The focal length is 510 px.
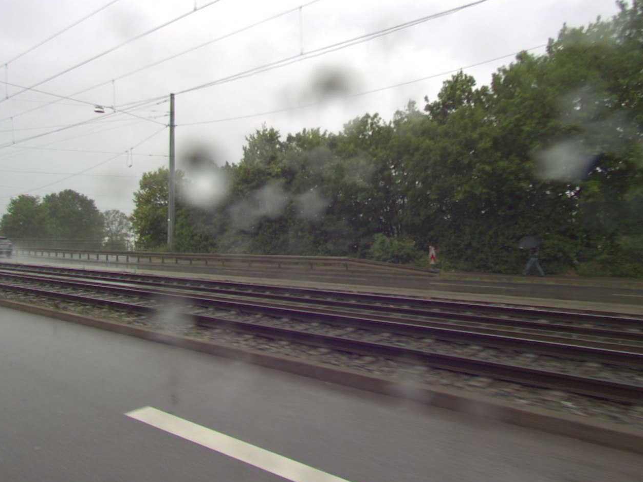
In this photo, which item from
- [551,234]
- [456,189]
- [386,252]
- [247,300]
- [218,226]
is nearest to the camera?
[247,300]

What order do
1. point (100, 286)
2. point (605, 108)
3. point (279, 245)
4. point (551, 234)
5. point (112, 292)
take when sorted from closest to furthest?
1. point (112, 292)
2. point (100, 286)
3. point (605, 108)
4. point (551, 234)
5. point (279, 245)

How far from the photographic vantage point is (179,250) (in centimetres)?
3666

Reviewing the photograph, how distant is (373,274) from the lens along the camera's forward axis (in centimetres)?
2313

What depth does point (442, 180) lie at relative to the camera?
2494 centimetres

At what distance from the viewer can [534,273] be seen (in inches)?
901

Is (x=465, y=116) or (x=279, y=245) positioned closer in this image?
(x=465, y=116)

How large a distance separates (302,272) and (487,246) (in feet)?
28.5

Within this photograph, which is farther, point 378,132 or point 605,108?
point 378,132

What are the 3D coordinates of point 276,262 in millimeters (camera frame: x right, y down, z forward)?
(-2758, 1276, 30844)

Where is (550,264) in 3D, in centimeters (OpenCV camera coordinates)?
(980, 99, 2269)

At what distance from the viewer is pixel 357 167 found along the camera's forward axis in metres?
29.7

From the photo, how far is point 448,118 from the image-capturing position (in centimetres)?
2656

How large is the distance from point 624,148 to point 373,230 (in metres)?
13.0

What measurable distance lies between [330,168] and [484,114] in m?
12.0

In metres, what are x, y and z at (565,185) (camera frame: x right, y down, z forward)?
(10.15, -2.26, 22.04)

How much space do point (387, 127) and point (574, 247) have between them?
1311 cm

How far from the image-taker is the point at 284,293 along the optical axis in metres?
13.2

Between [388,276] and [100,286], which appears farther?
[388,276]

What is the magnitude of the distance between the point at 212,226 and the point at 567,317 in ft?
93.5

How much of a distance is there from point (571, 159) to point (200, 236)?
2363cm

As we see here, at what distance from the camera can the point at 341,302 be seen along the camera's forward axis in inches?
400

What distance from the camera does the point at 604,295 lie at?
71.1ft
